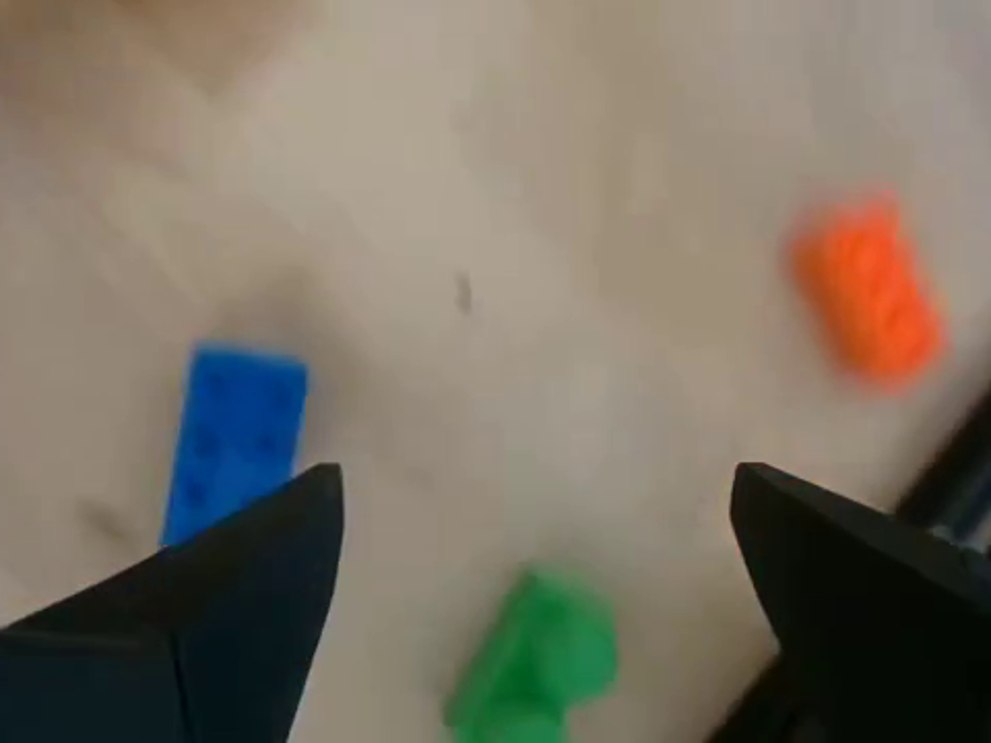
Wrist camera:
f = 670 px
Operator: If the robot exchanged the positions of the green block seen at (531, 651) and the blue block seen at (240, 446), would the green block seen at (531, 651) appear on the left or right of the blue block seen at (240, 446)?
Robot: left
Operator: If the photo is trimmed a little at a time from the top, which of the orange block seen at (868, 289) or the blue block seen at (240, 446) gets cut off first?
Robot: the orange block
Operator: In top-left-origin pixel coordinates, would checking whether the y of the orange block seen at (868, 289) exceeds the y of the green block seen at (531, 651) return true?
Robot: no
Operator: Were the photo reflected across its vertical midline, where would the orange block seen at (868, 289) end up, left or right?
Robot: left
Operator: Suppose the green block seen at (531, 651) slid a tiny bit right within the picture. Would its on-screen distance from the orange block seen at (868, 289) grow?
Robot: no
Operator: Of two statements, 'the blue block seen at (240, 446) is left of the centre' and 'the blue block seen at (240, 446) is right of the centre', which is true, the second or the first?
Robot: the first
